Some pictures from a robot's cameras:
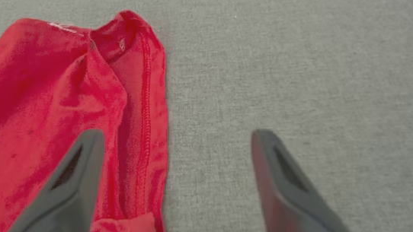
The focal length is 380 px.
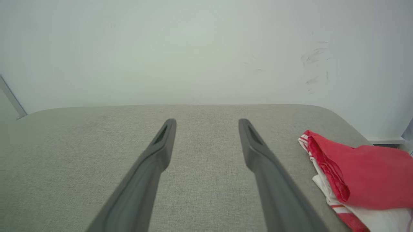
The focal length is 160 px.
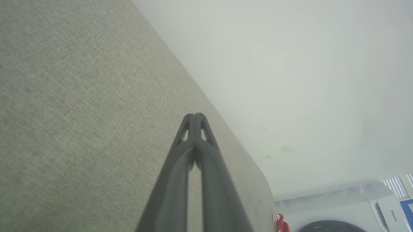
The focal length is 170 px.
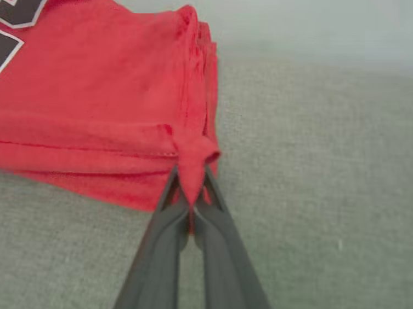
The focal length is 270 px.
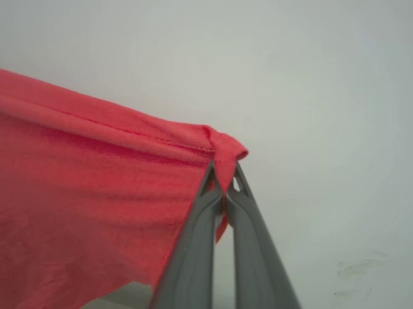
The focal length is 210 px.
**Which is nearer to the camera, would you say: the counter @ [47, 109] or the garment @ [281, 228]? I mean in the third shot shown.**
the counter

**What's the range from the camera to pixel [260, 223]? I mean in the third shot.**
44 centimetres

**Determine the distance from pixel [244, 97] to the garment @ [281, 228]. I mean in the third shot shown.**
46 centimetres

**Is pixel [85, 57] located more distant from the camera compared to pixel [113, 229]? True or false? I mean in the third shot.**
true

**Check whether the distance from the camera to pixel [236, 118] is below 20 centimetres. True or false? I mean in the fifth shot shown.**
false

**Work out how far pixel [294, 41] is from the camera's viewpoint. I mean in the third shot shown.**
55 centimetres

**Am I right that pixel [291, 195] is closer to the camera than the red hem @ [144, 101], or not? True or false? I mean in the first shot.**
true

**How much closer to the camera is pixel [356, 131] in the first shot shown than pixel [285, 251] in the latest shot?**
19 centimetres

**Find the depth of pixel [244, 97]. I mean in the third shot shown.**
70 centimetres

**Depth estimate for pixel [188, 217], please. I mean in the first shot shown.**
18 centimetres

